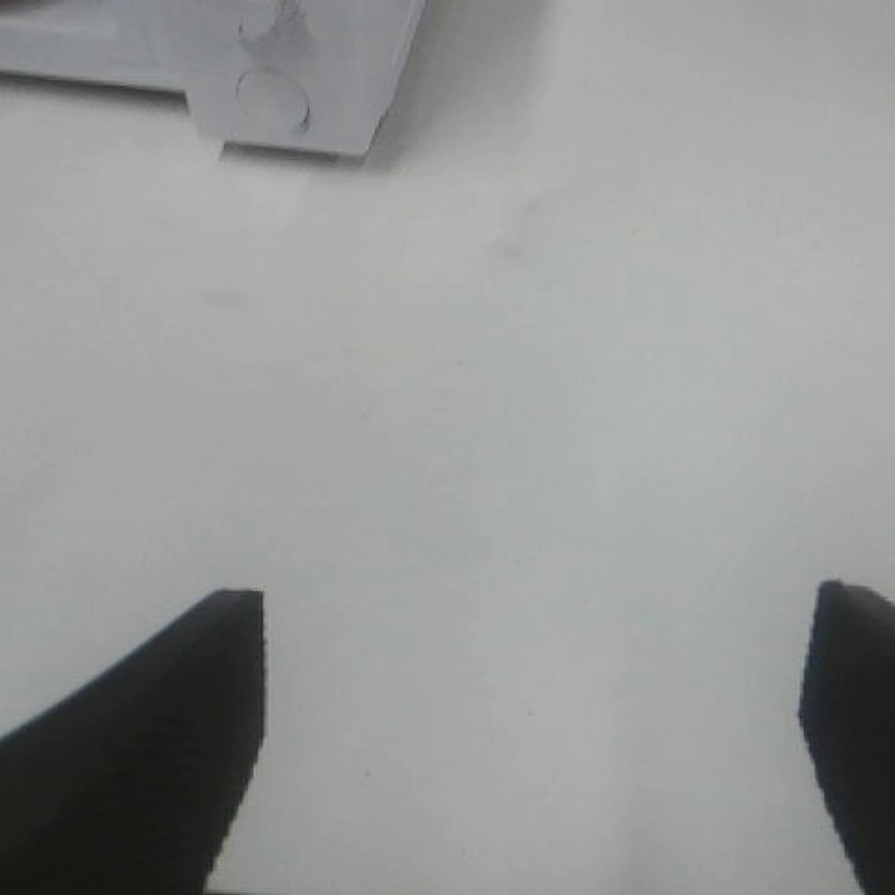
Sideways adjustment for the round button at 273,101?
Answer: 12.5 cm to the left or so.
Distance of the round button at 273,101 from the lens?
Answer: I'd say 47.3 cm.
